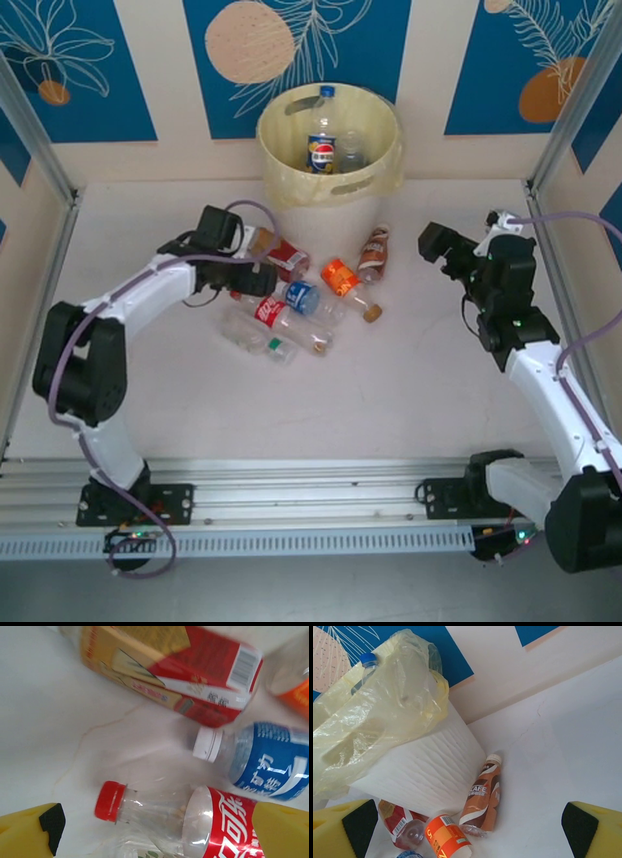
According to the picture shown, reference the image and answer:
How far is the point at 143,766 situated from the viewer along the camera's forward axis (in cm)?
18.7

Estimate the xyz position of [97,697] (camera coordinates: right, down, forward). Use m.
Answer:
(-0.058, -0.044, 0.190)

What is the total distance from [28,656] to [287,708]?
0.280 meters

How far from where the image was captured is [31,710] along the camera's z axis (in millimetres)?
182

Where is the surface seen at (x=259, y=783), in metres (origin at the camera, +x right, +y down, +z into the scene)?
(0.083, 0.033, 0.149)

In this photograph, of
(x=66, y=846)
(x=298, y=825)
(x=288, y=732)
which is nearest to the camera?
(x=298, y=825)

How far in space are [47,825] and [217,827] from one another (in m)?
0.103

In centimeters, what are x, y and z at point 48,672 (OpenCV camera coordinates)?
(-10.6, -6.9, 18.8)

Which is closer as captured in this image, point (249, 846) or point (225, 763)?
point (249, 846)

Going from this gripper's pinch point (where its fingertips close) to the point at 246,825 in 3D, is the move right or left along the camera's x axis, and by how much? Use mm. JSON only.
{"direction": "right", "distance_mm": 62}

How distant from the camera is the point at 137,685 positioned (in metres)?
0.155

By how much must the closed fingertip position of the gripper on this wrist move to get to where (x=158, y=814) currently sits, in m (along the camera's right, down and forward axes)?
(0.001, 0.022, 0.054)

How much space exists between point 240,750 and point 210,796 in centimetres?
4.8

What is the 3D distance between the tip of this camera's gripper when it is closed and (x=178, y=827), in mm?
58

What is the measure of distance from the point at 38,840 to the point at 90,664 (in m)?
0.129

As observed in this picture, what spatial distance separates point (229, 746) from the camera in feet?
0.536

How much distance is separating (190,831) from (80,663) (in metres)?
0.184

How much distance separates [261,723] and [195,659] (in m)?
0.078

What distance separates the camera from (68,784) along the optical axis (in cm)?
17.8

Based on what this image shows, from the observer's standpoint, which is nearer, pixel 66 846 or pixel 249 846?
pixel 249 846

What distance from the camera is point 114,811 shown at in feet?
0.458

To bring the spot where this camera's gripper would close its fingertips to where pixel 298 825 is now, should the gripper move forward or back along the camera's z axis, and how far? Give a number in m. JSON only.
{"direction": "back", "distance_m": 0.027}

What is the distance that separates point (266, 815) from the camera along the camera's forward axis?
83 millimetres

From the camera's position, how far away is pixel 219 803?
0.136 metres

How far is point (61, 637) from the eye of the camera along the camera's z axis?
0.193 meters

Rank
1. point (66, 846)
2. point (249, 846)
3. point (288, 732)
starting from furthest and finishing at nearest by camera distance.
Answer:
1. point (66, 846)
2. point (288, 732)
3. point (249, 846)
